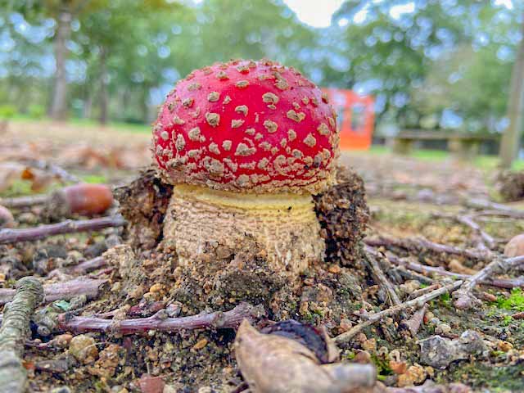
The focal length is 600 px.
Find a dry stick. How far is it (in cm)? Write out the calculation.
Pixel: (161, 321)
Endpoints: (56, 327), (264, 314)
Apparent size = sqrt((264 - 56)^2 + (327 - 314)^2) = 208 px
Actual size: about 6.2 cm
Distance from the camera = focal length * actual size / apparent size = 600 * 6.2 / 208 = 17.9 cm
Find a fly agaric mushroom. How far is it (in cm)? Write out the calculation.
Pixel: (246, 162)
Endpoints: (241, 60), (271, 267)
Apparent size = sqrt((271 - 241)^2 + (267 - 60)^2) = 209 px
Actual size: about 6.8 cm
Distance from the camera = focal length * actual size / apparent size = 600 * 6.8 / 209 = 19.5 cm
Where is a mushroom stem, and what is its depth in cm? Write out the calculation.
Pixel: (242, 227)
Endpoints: (165, 219), (322, 240)
Apparent size = sqrt((322 - 165)^2 + (240 - 219)^2) = 158 px
Actual size: about 5.4 cm
Distance from the camera = focal length * actual size / apparent size = 600 * 5.4 / 158 = 20.5 cm
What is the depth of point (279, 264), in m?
0.20
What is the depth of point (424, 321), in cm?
19.4
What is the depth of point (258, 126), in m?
0.19
